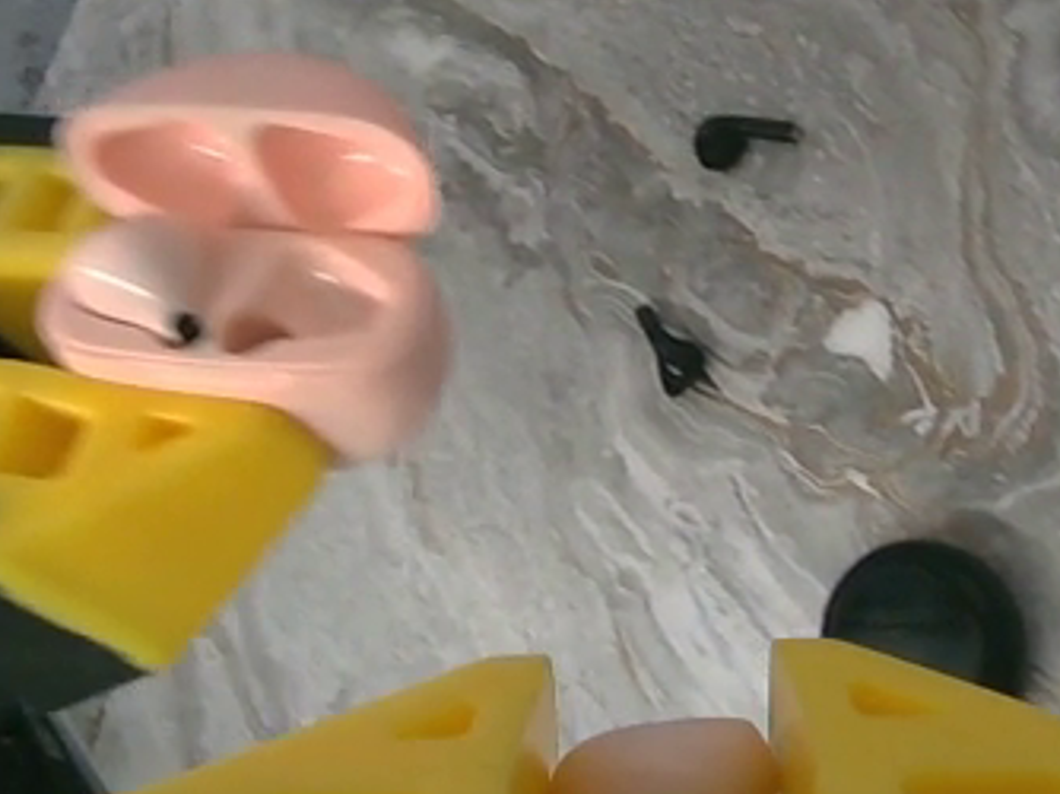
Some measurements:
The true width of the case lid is 2.2 centimetres.
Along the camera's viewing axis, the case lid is 14.9 centimetres out.
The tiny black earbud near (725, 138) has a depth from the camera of 35.9 centimetres.
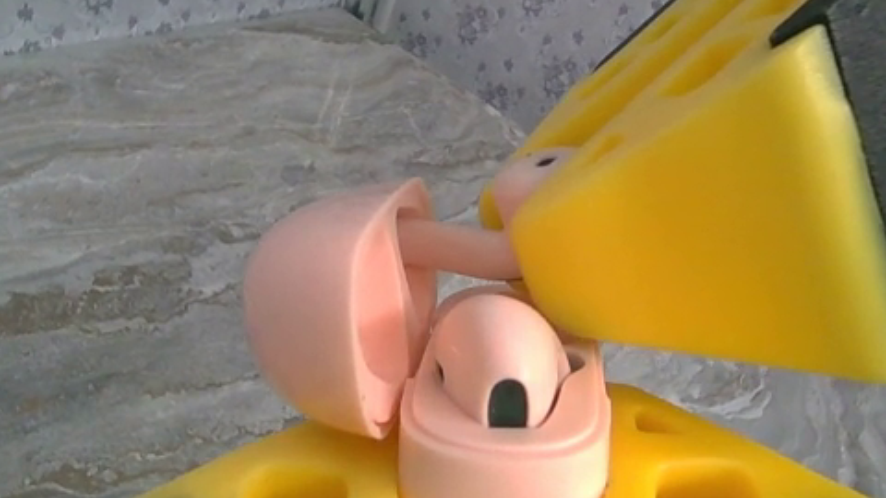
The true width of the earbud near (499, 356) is 1.2 centimetres.
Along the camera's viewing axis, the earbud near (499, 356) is 5.9 centimetres out.
